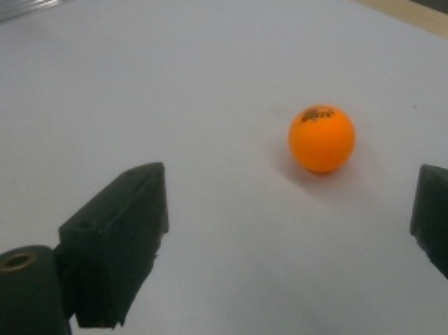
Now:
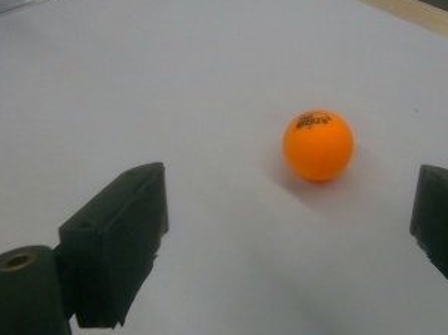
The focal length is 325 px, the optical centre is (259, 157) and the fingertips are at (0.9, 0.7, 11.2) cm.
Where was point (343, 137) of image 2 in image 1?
[345, 130]
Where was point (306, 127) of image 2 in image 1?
[311, 121]
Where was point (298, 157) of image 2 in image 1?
[303, 149]
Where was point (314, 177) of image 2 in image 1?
[318, 169]
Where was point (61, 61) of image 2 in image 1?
[74, 62]
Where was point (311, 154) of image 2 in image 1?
[316, 146]
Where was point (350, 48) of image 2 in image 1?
[351, 48]
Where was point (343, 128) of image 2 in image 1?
[345, 122]
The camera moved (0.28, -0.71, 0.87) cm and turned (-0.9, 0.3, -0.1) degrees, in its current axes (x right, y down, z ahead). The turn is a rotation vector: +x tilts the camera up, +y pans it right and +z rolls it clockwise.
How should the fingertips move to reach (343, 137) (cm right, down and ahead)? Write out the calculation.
Same point in image 1: (345, 130)
Lens distortion: small
Corrected for the turn = (345, 130) rotated by (0.9, -0.3, 0.1) degrees = (343, 125)
Disparity in y = 125 - 137 = -12 px
Pixels from centre = 125 - 157 = -32 px
Depth = (focal length × move down - pixels from centre × move ahead) / disparity = (325 × (-0.71) - (-32) × 0.87) / (-12) = (-230.75 - (-27.84)) / (-12) = -202.91 / (-12) = 16.9 cm
Right of the camera = (x - centre x) × depth / focal length = (343 - 259) × 16.9 / 325 = 4.4 cm
Down from the camera = (y - centre y) × depth / focal length = (137 - 157) × 16.9 / 325 = -1.0 cm
From the fingertips = (right, down, depth) - fingertips = (4.4, -1.0, 16.9) - (0.9, 0.7, 11.2) = (3.5, -1.7, 5.7) cm
If I closed now, would that point be between the fingertips? no
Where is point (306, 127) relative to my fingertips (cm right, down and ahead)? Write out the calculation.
Same point in image 1: (311, 121)
Lens distortion: small
Corrected for the turn = (311, 121) rotated by (0.9, -0.3, 0.1) degrees = (309, 116)
Disparity in y = 116 - 127 = -11 px
Pixels from centre = 116 - 157 = -41 px
Depth = (focal length × move down - pixels from centre × move ahead) / disparity = (325 × (-0.71) - (-41) × 0.87) / (-11) = (-230.75 - (-35.67)) / (-11) = -195.08 / (-11) = 17.7 cm
Right of the camera = (x - centre x) × depth / focal length = (306 - 259) × 17.7 / 325 = 2.6 cm
Down from the camera = (y - centre y) × depth / focal length = (127 - 157) × 17.7 / 325 = -1.6 cm
From the fingertips = (right, down, depth) - fingertips = (2.6, -1.6, 17.7) - (0.9, 0.7, 11.2) = (1.7, -2.3, 6.5) cm
If I closed now, would that point be between the fingertips? no
